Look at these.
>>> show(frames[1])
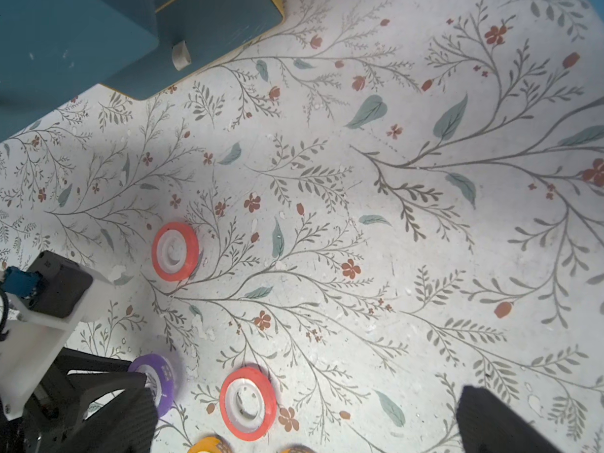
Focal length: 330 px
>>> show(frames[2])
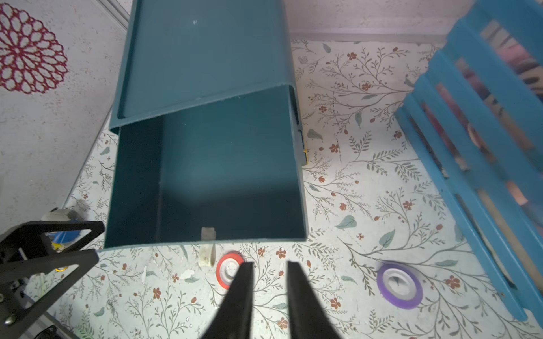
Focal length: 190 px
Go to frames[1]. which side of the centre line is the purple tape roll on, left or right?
left
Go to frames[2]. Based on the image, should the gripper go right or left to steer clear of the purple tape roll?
left
